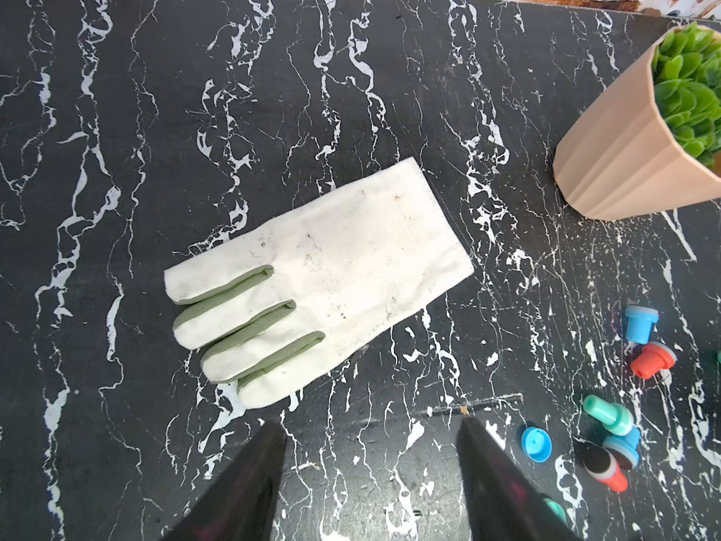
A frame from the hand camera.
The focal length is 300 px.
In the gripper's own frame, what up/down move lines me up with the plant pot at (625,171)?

3.7cm up

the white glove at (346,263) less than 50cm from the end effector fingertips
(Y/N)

Y

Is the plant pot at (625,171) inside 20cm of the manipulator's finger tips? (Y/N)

N

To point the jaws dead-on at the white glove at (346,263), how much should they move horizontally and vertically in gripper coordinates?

2.6cm to the left and 3.7cm down

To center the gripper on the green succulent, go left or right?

right

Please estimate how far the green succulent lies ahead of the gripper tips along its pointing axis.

approximately 19.9cm

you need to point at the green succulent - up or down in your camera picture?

up

